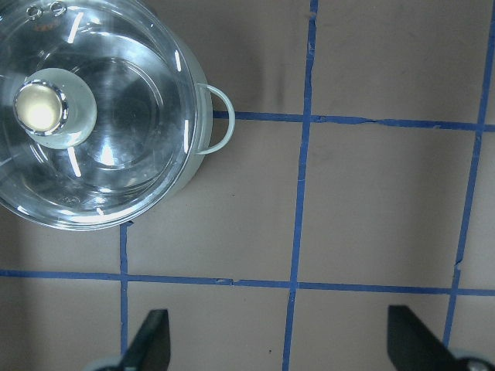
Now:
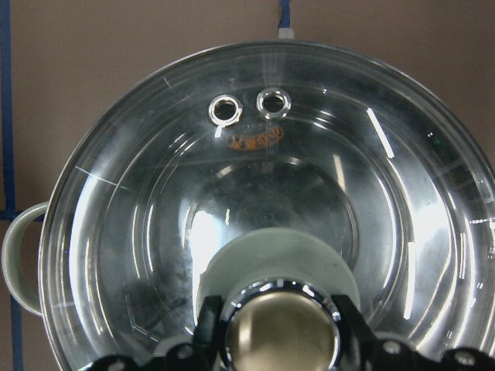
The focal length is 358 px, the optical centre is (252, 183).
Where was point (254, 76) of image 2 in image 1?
out of view
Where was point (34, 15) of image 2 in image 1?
out of view
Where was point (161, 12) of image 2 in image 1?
out of view
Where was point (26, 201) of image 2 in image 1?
out of view
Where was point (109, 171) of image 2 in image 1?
out of view
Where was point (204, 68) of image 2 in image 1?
out of view
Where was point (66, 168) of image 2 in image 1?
out of view
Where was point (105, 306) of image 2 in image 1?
out of view
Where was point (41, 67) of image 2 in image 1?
out of view
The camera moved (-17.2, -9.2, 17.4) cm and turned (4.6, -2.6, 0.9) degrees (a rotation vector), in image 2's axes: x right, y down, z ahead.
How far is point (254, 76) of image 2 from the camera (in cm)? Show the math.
Match in image 1: out of view, so can't triangulate
Estimated depth: about 18.7 cm
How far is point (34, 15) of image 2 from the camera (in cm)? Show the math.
Match in image 1: out of view, so can't triangulate
Estimated depth: about 30.7 cm
